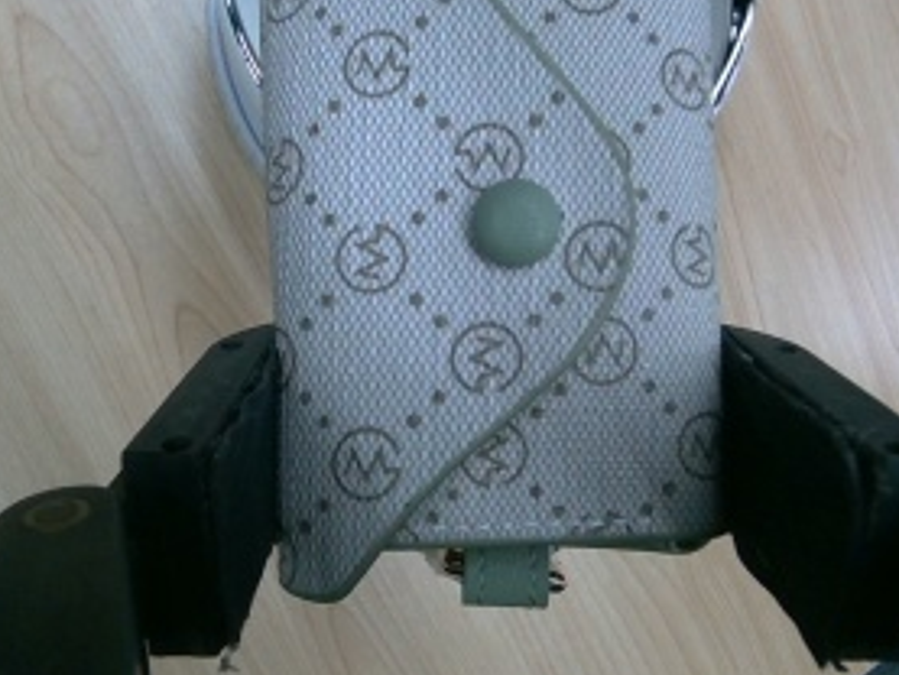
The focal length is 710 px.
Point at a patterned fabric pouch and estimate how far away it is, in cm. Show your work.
Position in the image: (491, 245)
Endpoints: (274, 272), (715, 272)
Apparent span = 715 - 274 = 441 px
True span: about 5.0 cm
Depth = focal length * true span / apparent span = 710 * 5.0 / 441 = 8.0 cm
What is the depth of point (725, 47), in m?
0.16
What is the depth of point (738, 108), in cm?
29.3
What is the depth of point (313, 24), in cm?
7.9
